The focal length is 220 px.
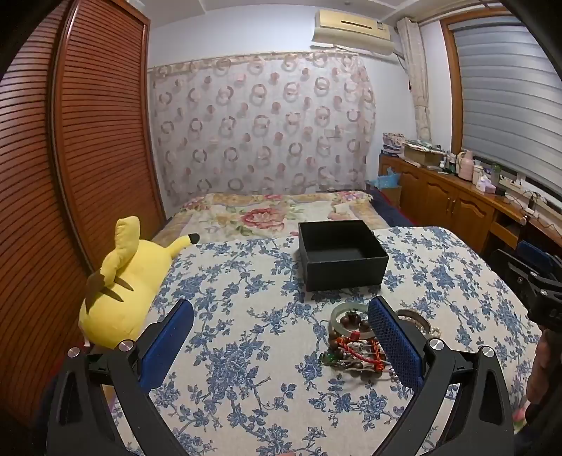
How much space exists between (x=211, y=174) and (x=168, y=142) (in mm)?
605

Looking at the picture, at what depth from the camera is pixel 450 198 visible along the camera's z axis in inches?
47.64

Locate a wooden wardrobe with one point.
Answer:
(70, 158)

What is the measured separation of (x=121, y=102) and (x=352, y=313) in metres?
1.25

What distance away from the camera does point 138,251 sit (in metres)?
0.56

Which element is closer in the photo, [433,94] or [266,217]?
[266,217]

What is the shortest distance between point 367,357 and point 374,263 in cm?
14.2

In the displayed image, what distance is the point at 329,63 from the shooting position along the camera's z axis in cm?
161.3

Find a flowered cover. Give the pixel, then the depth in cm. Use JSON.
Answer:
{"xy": [274, 214], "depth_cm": 129.5}

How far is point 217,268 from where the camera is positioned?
38.8 centimetres

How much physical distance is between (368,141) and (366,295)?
221.8cm

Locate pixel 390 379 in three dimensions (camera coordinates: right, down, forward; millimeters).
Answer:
(126, 162, 185)

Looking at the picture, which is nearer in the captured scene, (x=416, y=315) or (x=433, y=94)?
(x=416, y=315)

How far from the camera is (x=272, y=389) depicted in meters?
0.19

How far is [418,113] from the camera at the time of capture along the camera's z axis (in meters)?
1.62

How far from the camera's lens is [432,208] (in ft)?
4.68

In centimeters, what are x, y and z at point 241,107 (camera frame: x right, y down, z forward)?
(-38.0, -127.5, 179.9)

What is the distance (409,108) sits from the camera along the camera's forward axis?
181.5 cm

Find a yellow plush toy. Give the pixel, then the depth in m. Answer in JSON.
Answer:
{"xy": [119, 291], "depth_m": 0.441}

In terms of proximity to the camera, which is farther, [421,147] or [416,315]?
[421,147]
